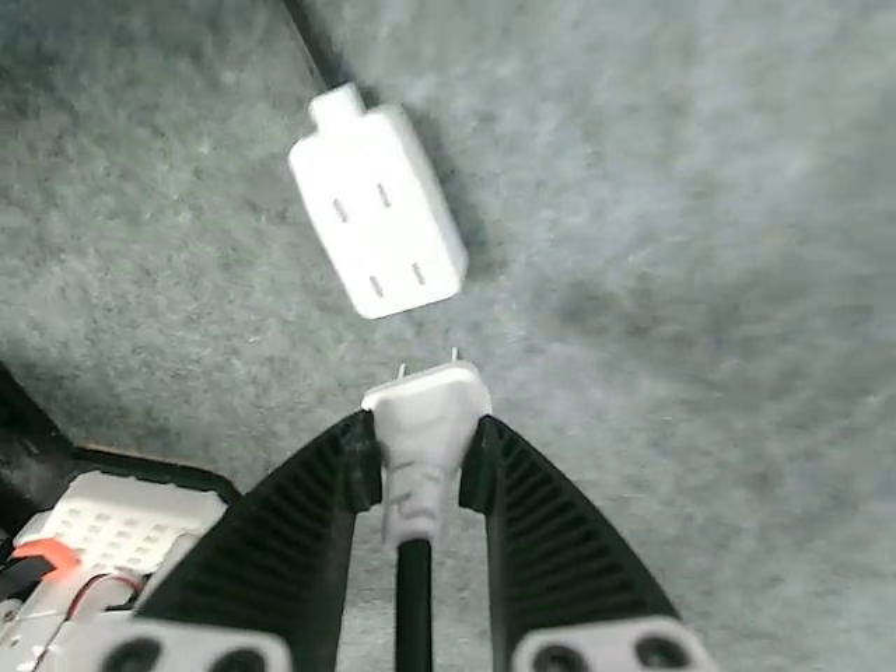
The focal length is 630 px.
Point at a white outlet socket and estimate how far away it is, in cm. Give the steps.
Position in the image: (377, 210)
Edges: (326, 93), (420, 305)
Span in the image = √((420 − 326)² + (305 − 93)²) = 232 px
Real span ≈ 5.7 cm
Depth = focal length × real span / span in the image = 630 × 5.7 / 232 = 15.5 cm
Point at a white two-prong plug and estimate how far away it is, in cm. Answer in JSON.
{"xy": [423, 403], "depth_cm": 13.1}
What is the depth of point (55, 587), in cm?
24.4
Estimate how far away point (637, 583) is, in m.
0.086
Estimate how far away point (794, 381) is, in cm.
19.9
